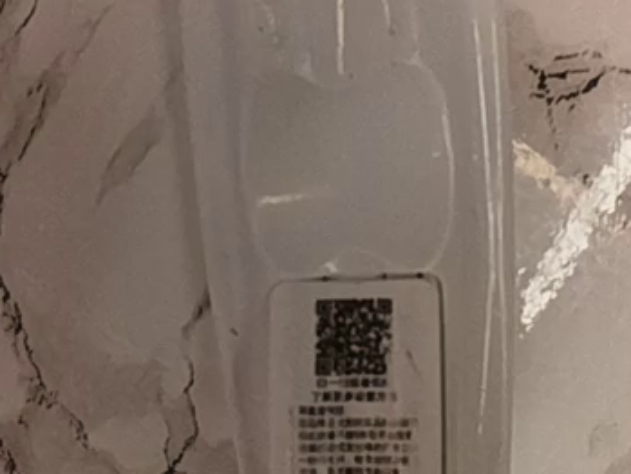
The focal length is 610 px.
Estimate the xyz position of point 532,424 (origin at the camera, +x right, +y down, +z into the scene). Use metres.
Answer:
(0.043, 0.037, 0.112)

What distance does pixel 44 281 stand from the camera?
11.6 cm

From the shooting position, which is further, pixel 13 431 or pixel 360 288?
pixel 13 431

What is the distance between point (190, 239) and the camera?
110 millimetres

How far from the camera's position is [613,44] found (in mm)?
92

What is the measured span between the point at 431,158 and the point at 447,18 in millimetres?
19

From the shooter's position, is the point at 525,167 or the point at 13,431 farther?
the point at 13,431

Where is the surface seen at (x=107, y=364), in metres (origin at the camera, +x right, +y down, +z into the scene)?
(-0.043, 0.026, 0.119)

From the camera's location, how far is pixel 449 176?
0.262ft

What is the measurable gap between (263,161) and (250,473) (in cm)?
7.0

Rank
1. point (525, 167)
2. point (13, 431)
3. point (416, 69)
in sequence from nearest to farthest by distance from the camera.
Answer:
point (416, 69), point (525, 167), point (13, 431)

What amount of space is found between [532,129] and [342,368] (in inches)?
2.02

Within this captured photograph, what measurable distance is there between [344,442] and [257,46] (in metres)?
0.056

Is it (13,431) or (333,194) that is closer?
(333,194)

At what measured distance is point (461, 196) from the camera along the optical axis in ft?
0.266

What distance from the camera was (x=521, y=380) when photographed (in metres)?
0.110

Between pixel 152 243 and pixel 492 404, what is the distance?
0.230 feet

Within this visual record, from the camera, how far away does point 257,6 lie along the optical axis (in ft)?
0.269

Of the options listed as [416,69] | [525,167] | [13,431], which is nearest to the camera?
[416,69]

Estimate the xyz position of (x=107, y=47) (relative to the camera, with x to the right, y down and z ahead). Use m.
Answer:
(-0.038, -0.034, 0.103)

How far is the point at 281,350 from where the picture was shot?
83 millimetres

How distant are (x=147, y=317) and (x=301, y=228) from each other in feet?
0.155

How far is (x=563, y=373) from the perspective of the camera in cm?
10.9
